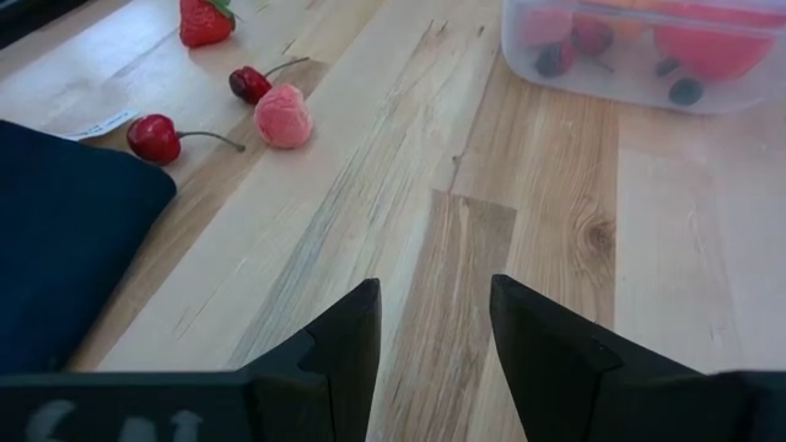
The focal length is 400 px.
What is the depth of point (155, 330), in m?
0.15
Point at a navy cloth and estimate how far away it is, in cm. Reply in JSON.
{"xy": [62, 247], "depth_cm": 15.4}
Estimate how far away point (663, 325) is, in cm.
14.9
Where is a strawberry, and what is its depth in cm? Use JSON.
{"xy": [205, 21], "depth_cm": 25.8}
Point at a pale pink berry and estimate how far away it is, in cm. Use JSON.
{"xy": [284, 117], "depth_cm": 19.6}
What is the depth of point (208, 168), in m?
0.20
